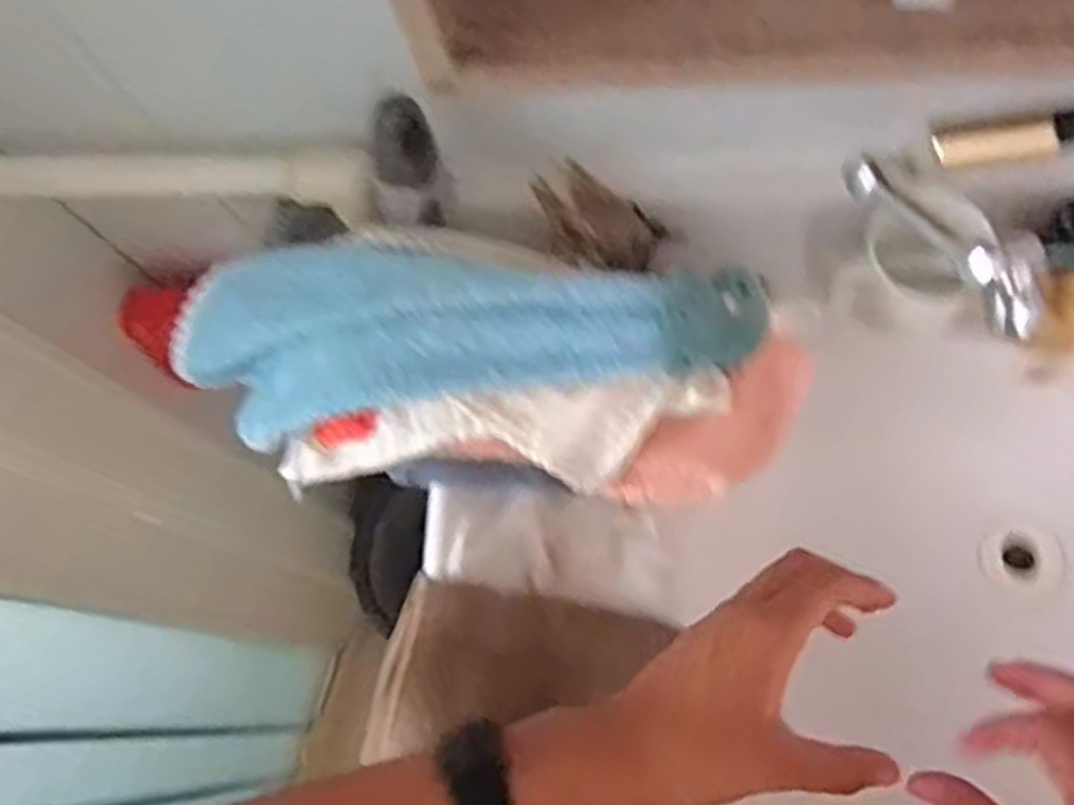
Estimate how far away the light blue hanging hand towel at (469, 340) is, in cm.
53.1
